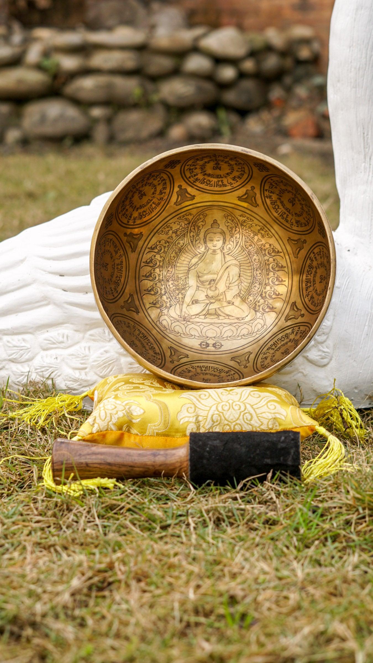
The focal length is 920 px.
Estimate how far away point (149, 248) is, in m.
0.850
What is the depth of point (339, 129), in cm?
87.9
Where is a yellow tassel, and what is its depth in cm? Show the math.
Pixel: (74, 484)
Edges: (42, 479), (119, 485)
Span in the image = √((119 - 42)² + (485 - 479)²) = 77 px
Actual span ≈ 6.0 cm
Distance from the camera = focal length × actual span / span in the image = 920 × 6.0 / 77 = 71.7 cm
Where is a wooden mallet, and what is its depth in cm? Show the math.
Pixel: (185, 458)
Edges: (52, 462), (299, 454)
Span in the image = √((299 - 52)² + (462 - 454)²) = 247 px
Actual span ≈ 19.2 cm
Distance from the camera = focal length × actual span / span in the image = 920 × 19.2 / 247 = 71.5 cm
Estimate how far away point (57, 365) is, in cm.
84.9
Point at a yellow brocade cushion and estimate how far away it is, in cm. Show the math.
Pixel: (184, 411)
Edges: (88, 417), (307, 415)
Span in the image = √((307 - 88)² + (417 - 415)²) = 219 px
Actual span ≈ 18.1 cm
Distance from the camera = focal length × actual span / span in the image = 920 × 18.1 / 219 = 76.0 cm
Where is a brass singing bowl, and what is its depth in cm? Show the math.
Pixel: (212, 265)
Edges: (106, 204), (317, 327)
Span in the image = √((317 - 106)² + (327 - 204)²) = 244 px
Actual span ≈ 22.4 cm
Distance from the camera = focal length × actual span / span in the image = 920 × 22.4 / 244 = 84.5 cm
